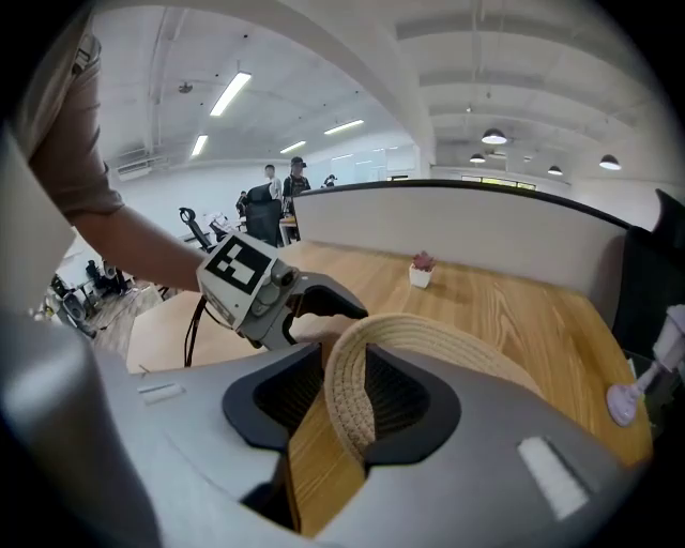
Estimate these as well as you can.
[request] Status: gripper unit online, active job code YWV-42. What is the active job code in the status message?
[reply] The active job code is YWV-42.
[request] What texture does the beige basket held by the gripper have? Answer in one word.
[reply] Woven
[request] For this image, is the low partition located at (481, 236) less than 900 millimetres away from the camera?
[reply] yes
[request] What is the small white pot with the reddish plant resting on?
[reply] The small white pot is on the wooden table.
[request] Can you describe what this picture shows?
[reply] A gripper holds the rim of a beige basket over a wooden table in an office-like room, with a second gripper device beside it and a few people in the background.
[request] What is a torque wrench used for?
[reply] A torque wrench is used to tighten a bolt or nut to a specific torque.
